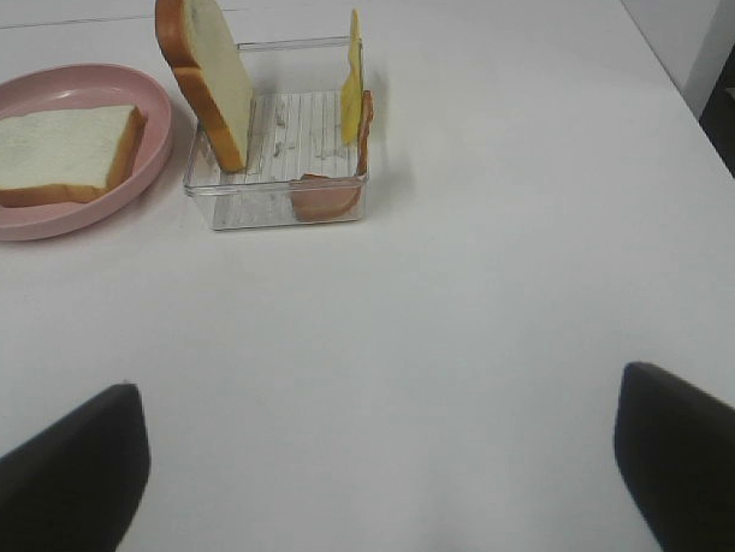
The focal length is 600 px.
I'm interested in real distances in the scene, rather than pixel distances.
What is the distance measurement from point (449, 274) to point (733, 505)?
33.4 centimetres

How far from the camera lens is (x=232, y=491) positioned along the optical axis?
13.21 inches

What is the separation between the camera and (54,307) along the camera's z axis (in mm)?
422

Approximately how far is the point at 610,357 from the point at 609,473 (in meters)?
0.073

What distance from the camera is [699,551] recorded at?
96 mm

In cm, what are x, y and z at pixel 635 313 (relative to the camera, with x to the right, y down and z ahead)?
(17.3, 2.4, 39.0)

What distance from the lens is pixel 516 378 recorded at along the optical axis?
366 millimetres

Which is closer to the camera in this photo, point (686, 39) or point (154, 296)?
point (154, 296)

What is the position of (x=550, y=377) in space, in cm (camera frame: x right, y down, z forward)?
(11.0, 6.1, 36.6)

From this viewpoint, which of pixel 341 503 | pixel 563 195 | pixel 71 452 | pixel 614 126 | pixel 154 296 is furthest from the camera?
pixel 614 126

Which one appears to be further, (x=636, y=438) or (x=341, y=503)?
(x=341, y=503)

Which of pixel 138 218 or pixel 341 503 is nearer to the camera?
pixel 341 503

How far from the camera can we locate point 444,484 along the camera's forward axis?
1.083 feet

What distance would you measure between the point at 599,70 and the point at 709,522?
541mm

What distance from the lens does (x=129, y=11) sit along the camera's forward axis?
67.7 cm

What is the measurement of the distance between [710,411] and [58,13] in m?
0.780

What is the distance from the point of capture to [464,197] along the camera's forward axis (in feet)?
1.525

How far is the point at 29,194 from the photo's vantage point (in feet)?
1.531

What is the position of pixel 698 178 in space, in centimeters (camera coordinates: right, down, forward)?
(25.3, -7.5, 46.2)

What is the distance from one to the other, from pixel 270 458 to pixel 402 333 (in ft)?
0.367

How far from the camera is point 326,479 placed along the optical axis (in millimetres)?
336

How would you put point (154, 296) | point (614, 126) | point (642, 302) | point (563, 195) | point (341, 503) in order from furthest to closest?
point (614, 126)
point (563, 195)
point (154, 296)
point (642, 302)
point (341, 503)

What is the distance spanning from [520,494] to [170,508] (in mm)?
188
